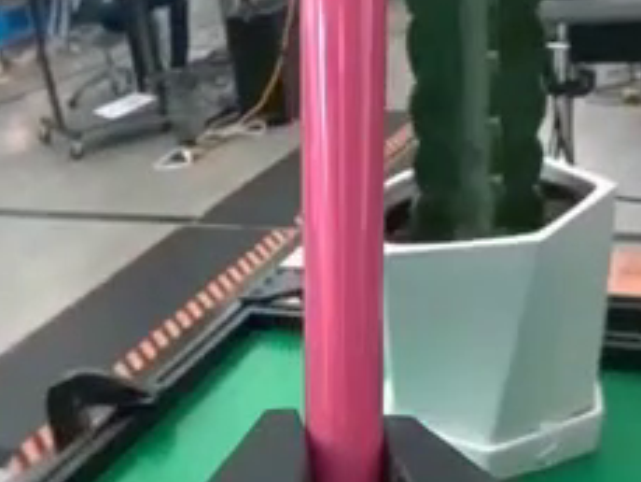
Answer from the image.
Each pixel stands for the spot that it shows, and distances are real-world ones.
Query: need distance pixel (320, 351) to pixel (222, 77)
Result: 5.12 metres
Query: depth of pixel (216, 189) relative to pixel (320, 351), how much more
Result: 3.85 metres
Query: Camera-to-pixel (65, 163) range?
Result: 4.65 metres
Query: Quick one: depth of pixel (586, 203)?
Result: 0.47 metres
Query: I'd like to know which is nearer the camera: pixel (222, 77) or pixel (54, 348).
Result: pixel (54, 348)
Query: How much is the distance from pixel (586, 203) to pixel (65, 163)?
Result: 4.44 metres
Query: What is the depth value of pixel (9, 441)?
Result: 2.22 metres
